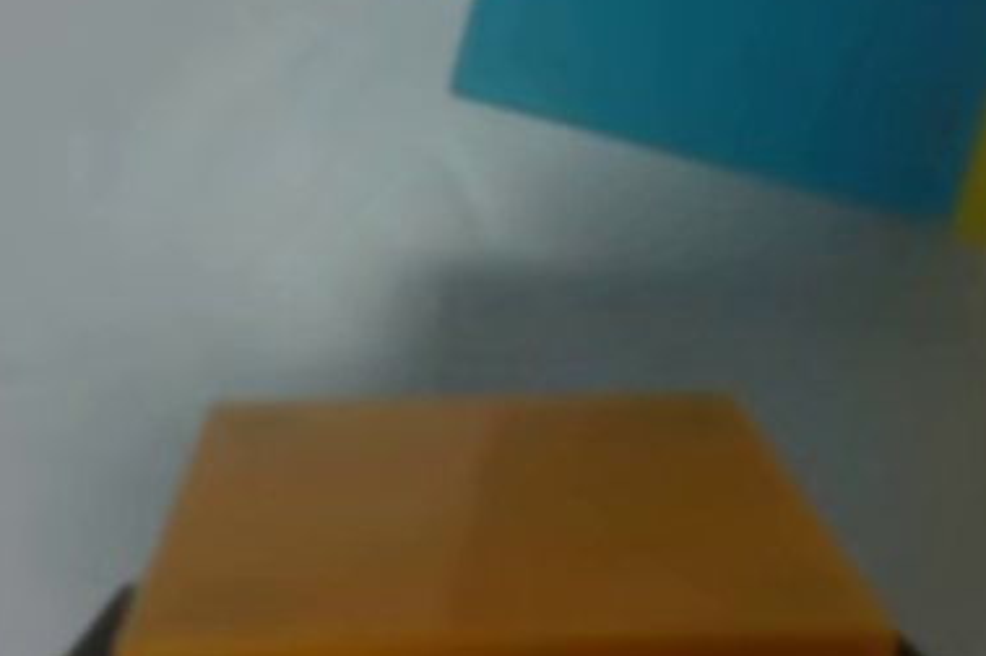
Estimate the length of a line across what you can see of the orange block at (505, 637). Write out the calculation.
True size ≈ 4.5 cm
Opposite edges: (120, 637), (893, 637)
Size in pixels = 893 - 120 = 773 px
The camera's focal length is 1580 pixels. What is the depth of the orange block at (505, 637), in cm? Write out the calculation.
Distance = focal length · true size / size in pixels = 1580 · 4.5 / 773 = 9.2 cm
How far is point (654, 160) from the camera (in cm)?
16.6
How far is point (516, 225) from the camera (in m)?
0.17
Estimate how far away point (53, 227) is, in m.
0.18
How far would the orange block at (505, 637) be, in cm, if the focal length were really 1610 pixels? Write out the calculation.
Distance = focal length · true size / size in pixels = 1610 · 4.5 / 773 = 9.4 cm
